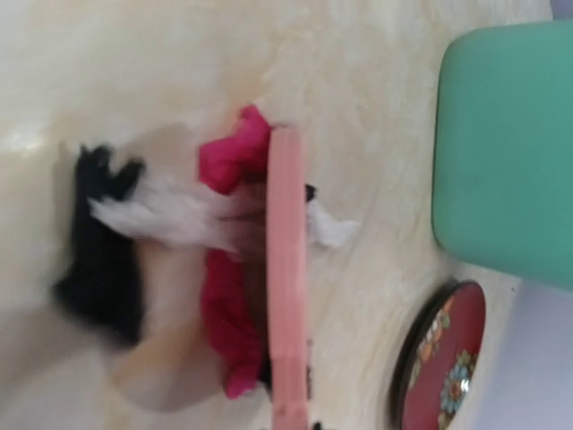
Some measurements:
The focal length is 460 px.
Query: How far is pixel (378, 366) from me, looking through this camera?
Result: 314 mm
Query: Tell me the distance between the camera and pixel (486, 267).
Result: 323 mm
Query: Can you tell me which is farther away, pixel (351, 267) or pixel (17, 42)?
Result: pixel (351, 267)
Query: Distance of pixel (141, 184) from the lens?
Result: 161 mm
Query: Note to self: check how much farther pixel (483, 281) is from the camera than pixel (310, 342).
Result: 204 mm
